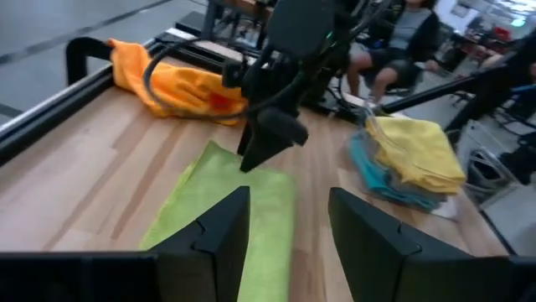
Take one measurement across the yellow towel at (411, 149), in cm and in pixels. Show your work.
Actual size ≈ 16.3 cm
Endpoints: (372, 136), (460, 166)
Size in pixels = sqrt((460 - 372)^2 + (166 - 136)^2) = 93 px
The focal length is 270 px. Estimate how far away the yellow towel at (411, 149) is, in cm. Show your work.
Depth = focal length * actual size / size in pixels = 270 * 16.3 / 93 = 47.3 cm
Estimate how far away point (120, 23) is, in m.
2.582
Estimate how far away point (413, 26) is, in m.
2.222
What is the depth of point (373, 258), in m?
0.070
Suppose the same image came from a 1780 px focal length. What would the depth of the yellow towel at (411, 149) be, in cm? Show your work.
Depth = focal length * actual size / size in pixels = 1780 * 16.3 / 93 = 312.0 cm
